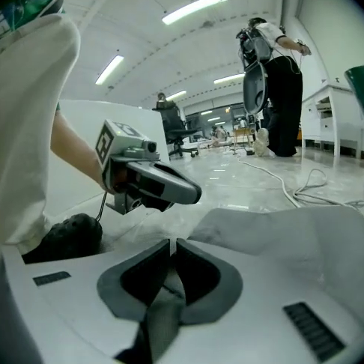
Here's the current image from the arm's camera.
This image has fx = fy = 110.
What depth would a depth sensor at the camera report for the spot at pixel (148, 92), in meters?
Roughly 3.98 m.
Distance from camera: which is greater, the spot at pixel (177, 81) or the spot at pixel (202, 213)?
The spot at pixel (177, 81).
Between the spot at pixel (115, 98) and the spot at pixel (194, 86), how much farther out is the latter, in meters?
Roughly 0.54 m.
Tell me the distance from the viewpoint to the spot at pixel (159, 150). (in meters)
Roughly 1.10 m.
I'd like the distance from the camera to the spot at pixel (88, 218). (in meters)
Roughly 0.19 m.
